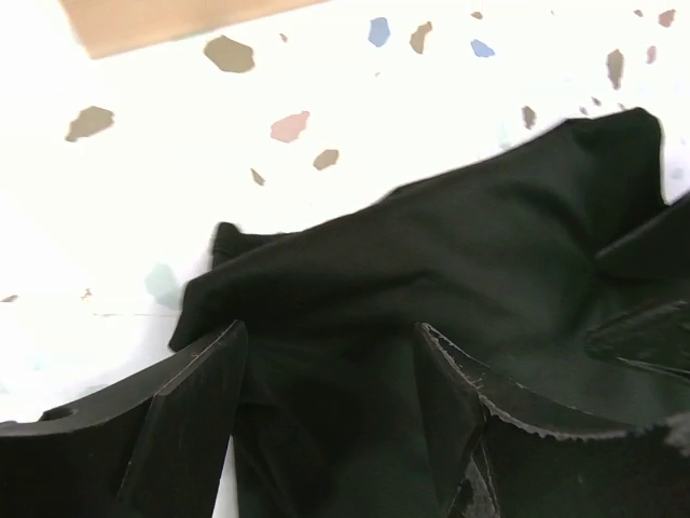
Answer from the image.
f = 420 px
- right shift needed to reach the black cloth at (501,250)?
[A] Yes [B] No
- [A] Yes
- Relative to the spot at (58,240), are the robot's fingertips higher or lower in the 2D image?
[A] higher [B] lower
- [B] lower
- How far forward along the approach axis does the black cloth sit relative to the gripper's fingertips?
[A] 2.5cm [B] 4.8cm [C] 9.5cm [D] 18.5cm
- [B] 4.8cm
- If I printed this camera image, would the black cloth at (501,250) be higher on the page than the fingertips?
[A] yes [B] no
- [A] yes
